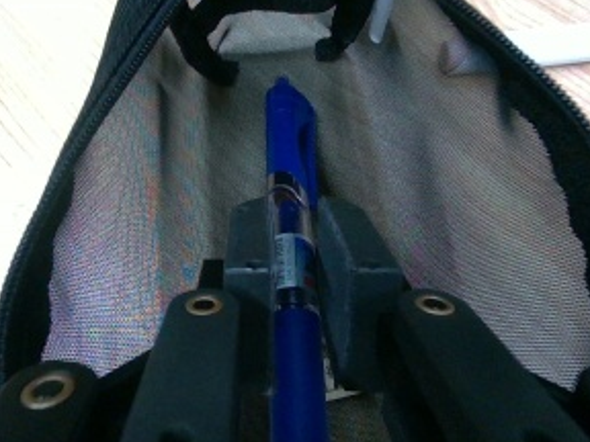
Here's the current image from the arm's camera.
The blue pen at (x=289, y=177) has a depth from the camera of 12 cm.
The distance between the lens and the surface at (x=326, y=15) is 16 cm.
Taking depth into account, the blue pen at (x=289, y=177) and the surface at (x=97, y=305) are 8 cm apart.
The z-distance from the camera to the surface at (x=552, y=205) is 15 cm.
Taking depth into account, the surface at (x=552, y=205) and the surface at (x=435, y=17) are 8 cm apart.
